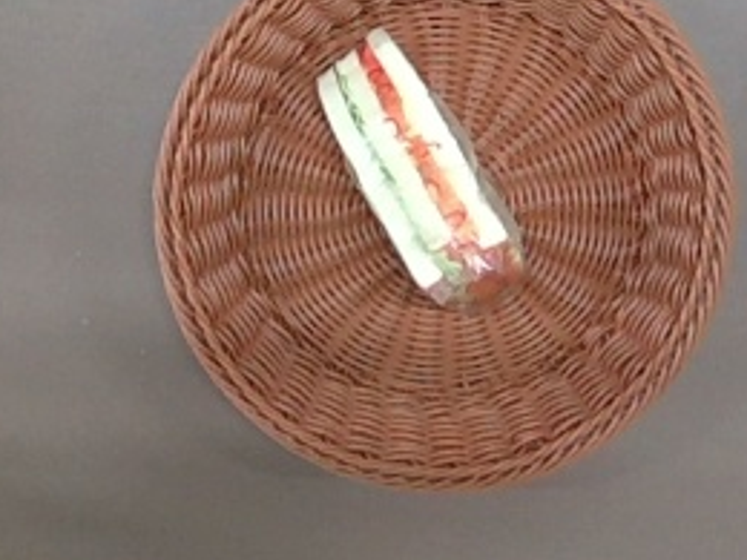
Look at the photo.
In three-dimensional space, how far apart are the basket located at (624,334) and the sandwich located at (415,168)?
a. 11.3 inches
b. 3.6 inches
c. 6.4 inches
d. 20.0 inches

c.

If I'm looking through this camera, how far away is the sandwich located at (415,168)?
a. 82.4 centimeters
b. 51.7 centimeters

b.

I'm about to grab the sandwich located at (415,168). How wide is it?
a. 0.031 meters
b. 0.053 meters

b.

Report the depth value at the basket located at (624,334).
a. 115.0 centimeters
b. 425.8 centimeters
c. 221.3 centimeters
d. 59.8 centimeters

d.

